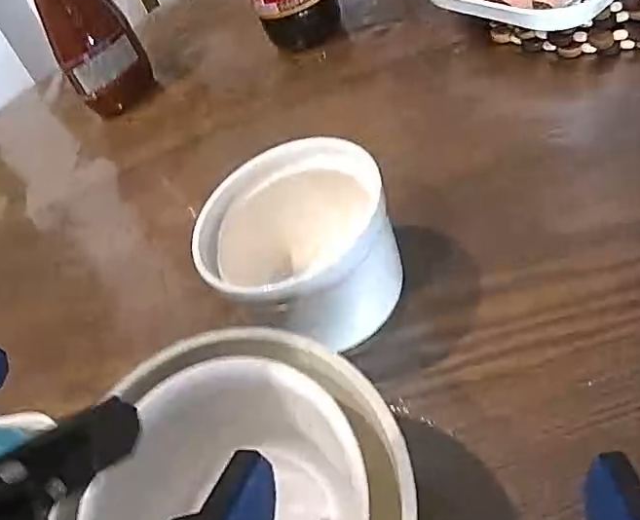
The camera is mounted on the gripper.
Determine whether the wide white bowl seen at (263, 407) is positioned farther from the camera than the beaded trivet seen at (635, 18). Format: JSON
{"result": false}
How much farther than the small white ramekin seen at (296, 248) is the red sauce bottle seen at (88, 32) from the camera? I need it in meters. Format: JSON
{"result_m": 0.174}
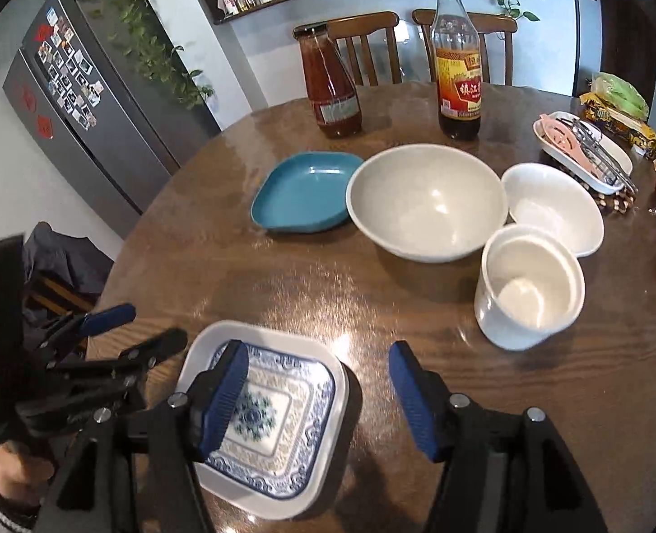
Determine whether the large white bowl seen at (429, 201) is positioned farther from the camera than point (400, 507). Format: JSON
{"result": true}
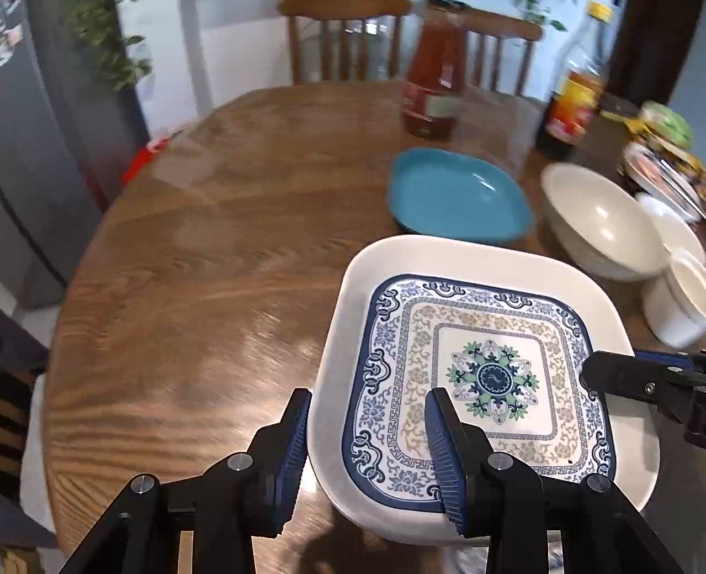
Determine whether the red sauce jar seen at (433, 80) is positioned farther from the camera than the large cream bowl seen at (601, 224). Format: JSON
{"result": true}
